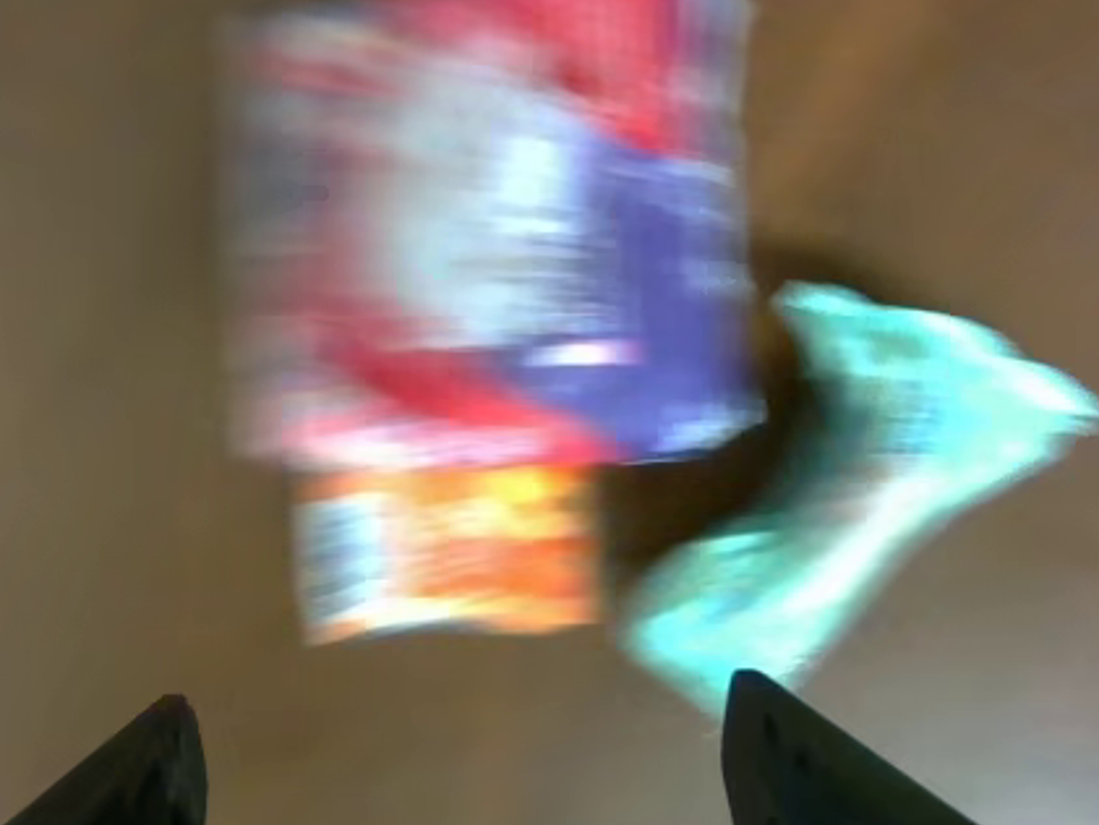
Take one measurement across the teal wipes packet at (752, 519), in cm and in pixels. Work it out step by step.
Real size ≈ 12.5 cm
Opposite edges: (624, 629), (980, 326)
Size in the image = √((980 - 624)² + (629 - 326)²) = 467 px
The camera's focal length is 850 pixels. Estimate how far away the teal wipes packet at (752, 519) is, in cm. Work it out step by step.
Depth = focal length · real size / size in the image = 850 · 12.5 / 467 = 22.8 cm
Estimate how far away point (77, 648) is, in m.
0.289
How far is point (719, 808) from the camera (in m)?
0.243
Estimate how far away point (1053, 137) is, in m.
0.226
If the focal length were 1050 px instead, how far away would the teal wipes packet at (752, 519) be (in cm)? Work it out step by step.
Depth = focal length · real size / size in the image = 1050 · 12.5 / 467 = 28.1 cm
